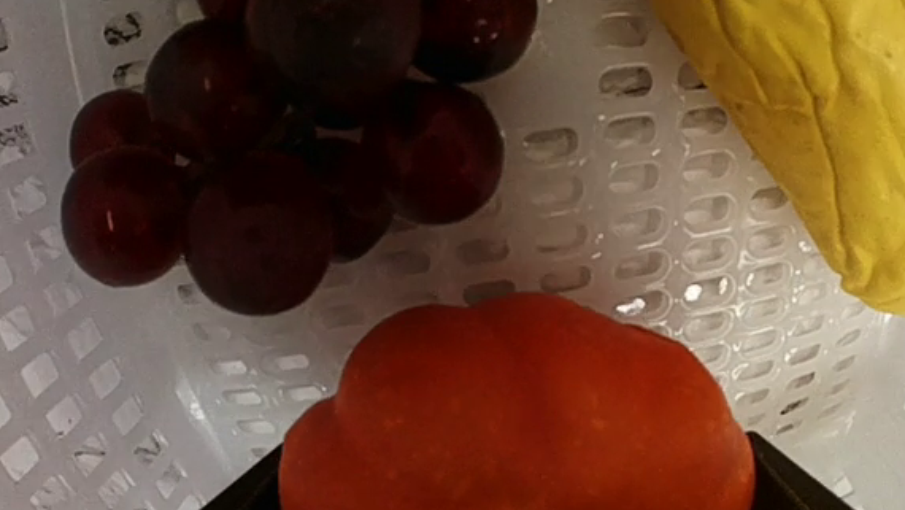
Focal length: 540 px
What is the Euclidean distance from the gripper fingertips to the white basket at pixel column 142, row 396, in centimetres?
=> 9.0
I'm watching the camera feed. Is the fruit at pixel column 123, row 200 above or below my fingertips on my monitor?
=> above
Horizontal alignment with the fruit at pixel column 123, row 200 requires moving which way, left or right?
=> left
